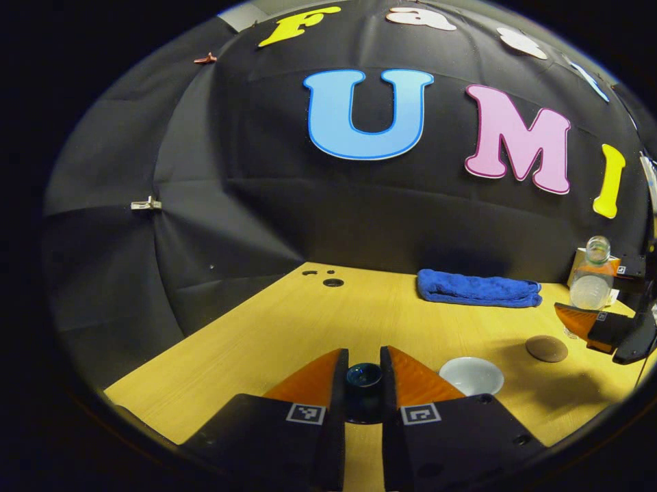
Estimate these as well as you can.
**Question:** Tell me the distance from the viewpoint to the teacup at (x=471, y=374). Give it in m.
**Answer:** 0.169

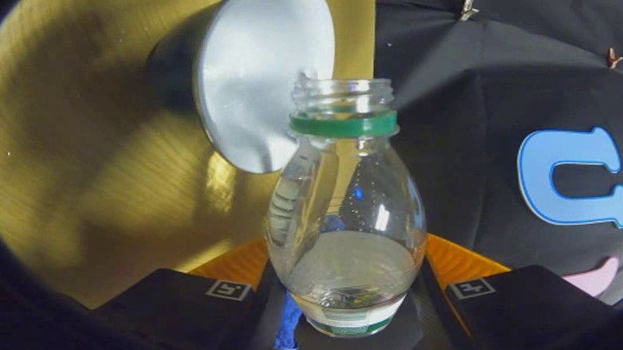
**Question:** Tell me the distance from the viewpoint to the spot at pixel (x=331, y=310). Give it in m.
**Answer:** 0.097

